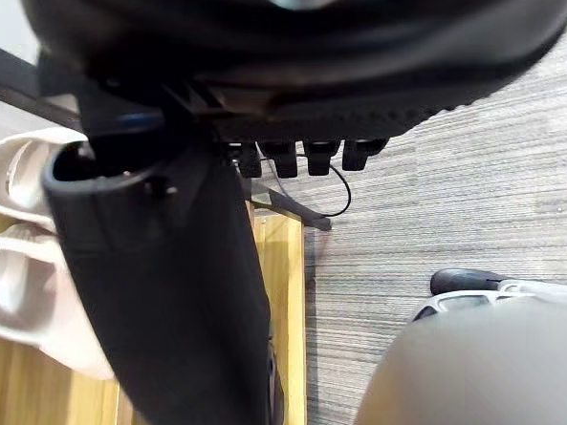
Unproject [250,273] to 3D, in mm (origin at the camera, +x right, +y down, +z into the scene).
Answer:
(-7, 13, 63)

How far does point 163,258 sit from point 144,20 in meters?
0.035

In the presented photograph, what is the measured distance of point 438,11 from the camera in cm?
4.1

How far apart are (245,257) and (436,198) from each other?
56.5cm

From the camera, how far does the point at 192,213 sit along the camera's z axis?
4.7cm

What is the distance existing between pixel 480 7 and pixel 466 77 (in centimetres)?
1.1

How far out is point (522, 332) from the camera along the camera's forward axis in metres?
0.108

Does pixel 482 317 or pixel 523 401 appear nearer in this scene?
pixel 523 401

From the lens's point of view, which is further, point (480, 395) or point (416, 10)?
point (480, 395)

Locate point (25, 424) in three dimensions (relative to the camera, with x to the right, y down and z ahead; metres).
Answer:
(-0.252, 0.207, 0.271)

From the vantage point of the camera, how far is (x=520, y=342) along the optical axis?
0.340 feet

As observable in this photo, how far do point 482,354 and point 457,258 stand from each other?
0.469 meters

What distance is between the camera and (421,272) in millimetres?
527

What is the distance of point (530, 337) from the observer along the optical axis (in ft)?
0.344

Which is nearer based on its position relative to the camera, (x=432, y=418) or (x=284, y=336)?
(x=432, y=418)

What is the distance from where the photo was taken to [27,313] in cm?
24.6

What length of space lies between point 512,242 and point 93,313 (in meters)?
0.593

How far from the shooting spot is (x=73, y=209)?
3.8 cm

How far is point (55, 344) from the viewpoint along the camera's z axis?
0.226 meters

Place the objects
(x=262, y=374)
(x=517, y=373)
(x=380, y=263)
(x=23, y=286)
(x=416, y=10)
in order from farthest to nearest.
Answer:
(x=380, y=263), (x=23, y=286), (x=517, y=373), (x=262, y=374), (x=416, y=10)

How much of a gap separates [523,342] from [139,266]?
13.2cm

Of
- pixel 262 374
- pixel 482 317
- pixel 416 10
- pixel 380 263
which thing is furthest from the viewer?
pixel 380 263

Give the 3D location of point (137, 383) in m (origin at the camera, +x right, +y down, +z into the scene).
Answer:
(-0.026, 0.030, 0.050)
